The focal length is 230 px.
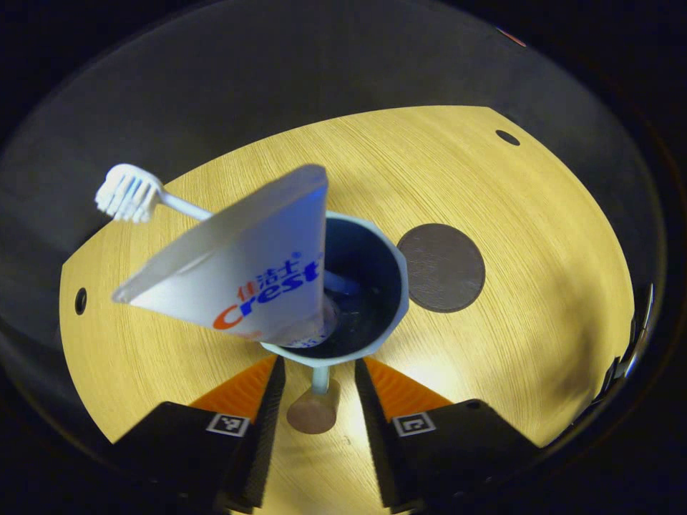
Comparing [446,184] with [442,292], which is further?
[446,184]

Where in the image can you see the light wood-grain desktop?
(536,236)

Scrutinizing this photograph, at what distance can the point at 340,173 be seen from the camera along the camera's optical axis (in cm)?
33.4

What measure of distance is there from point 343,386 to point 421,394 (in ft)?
0.52

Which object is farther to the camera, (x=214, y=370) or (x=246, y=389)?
(x=214, y=370)

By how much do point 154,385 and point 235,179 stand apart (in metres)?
0.40

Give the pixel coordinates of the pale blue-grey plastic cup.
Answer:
[389, 293]

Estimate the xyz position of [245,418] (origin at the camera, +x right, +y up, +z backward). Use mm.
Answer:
(-32, -65, -56)

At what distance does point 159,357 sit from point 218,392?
0.879 feet

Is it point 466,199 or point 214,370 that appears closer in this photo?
point 214,370

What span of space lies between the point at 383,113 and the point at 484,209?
28.5 centimetres

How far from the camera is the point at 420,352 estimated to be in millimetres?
227

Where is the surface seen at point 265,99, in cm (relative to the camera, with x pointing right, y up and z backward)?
(-9.3, 23.8, -22.0)

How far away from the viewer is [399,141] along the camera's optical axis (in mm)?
364

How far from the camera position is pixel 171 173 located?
271 mm

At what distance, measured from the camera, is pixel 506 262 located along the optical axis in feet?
0.89

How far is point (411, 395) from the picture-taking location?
0.08 meters

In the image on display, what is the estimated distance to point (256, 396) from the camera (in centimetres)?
7.8

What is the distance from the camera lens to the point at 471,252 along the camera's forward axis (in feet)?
0.90
